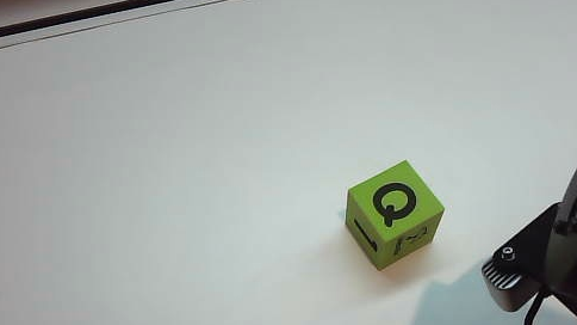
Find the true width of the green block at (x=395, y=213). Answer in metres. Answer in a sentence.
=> The width across the green block at (x=395, y=213) works out to 0.069m.
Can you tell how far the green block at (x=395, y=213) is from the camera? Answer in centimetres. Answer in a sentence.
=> The z-distance from the camera to the green block at (x=395, y=213) is 38.8cm.
